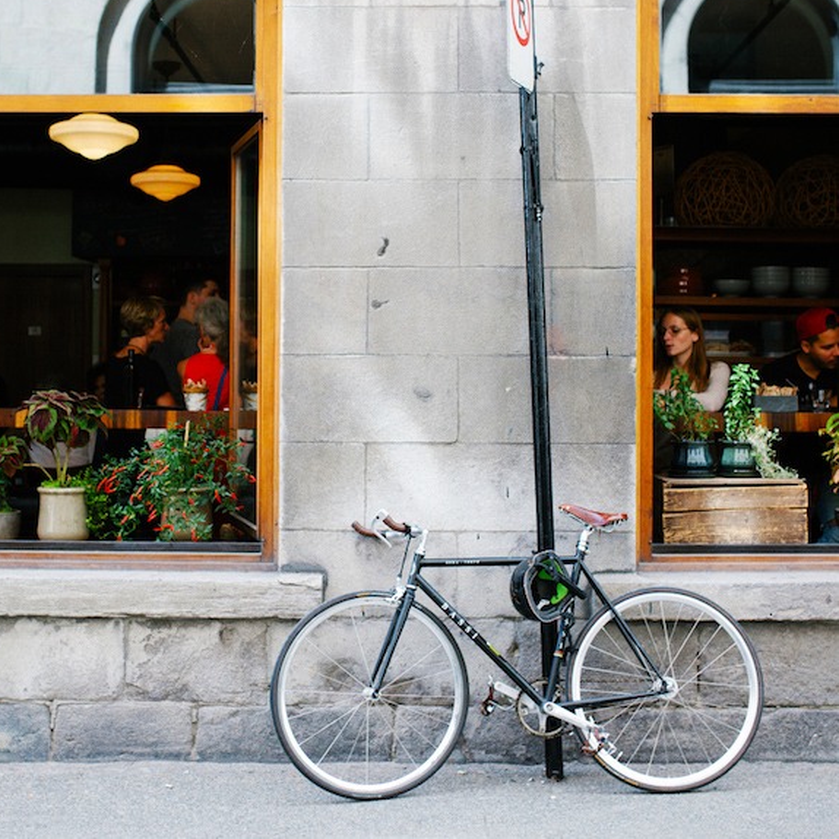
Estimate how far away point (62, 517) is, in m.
6.160
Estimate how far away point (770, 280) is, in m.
8.805
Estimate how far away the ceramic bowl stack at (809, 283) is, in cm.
878.9
